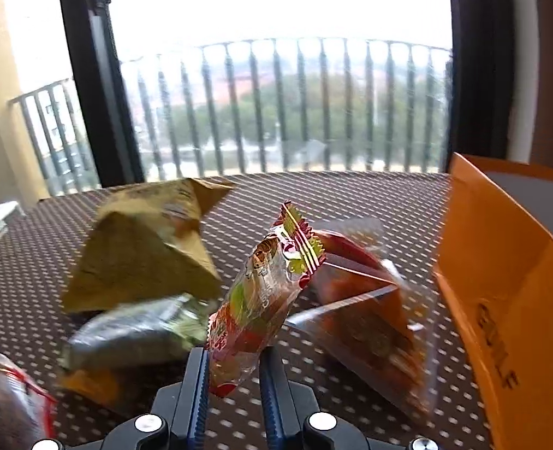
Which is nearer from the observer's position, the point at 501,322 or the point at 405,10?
the point at 501,322

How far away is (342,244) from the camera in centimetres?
26.1

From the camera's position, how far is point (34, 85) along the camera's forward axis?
1.655m

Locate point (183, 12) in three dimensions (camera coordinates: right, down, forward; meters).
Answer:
(-0.163, -0.421, 0.548)

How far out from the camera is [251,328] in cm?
10.7

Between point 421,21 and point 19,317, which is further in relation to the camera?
point 421,21

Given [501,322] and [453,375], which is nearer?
[501,322]

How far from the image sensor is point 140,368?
0.194m

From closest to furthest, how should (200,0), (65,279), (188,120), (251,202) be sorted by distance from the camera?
(65,279), (251,202), (200,0), (188,120)

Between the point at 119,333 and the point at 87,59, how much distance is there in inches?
22.64

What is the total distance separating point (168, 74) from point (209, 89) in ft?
0.293

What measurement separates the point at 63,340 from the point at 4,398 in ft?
0.358

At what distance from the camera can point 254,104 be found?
654mm

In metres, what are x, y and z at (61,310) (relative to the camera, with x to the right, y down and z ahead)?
(-0.196, 0.074, 0.256)

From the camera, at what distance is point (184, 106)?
0.650m

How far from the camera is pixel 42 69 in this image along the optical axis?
5.280 ft

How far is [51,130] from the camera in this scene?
1867mm

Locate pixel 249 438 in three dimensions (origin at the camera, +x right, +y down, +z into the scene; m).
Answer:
(-0.013, 0.119, 0.162)

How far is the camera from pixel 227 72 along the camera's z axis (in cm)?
61.9

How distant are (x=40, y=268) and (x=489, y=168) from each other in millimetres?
460

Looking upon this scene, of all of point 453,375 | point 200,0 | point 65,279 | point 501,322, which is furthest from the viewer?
point 200,0

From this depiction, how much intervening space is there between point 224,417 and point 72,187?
2393 mm

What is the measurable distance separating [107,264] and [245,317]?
0.202 meters
